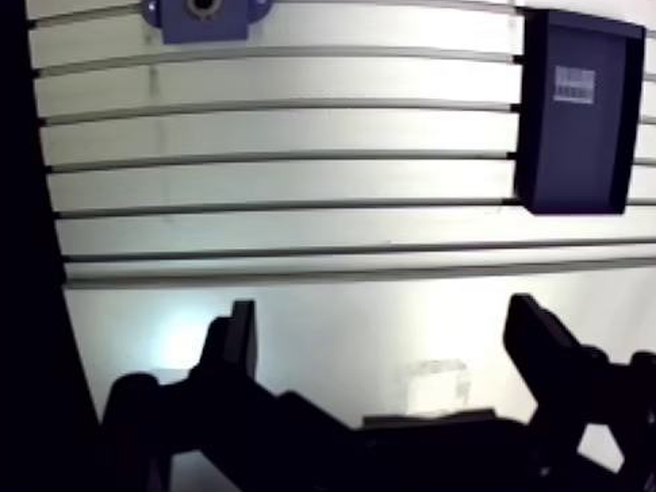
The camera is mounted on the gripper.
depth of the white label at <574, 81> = 47.3 cm
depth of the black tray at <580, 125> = 49.3 cm
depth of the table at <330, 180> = 50.0 cm
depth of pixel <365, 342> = 56.8 cm
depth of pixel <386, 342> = 57.0 cm
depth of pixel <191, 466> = 63.7 cm
